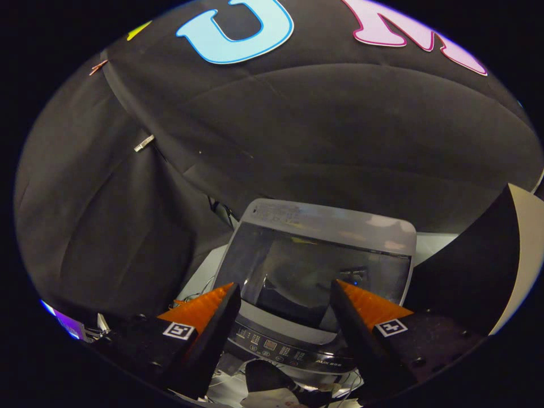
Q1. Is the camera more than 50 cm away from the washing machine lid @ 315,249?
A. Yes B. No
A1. B

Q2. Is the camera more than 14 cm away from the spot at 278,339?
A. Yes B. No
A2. A

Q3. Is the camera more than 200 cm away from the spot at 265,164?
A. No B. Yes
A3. A

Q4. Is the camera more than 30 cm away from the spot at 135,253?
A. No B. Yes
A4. B

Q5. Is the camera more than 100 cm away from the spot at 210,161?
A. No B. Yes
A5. A

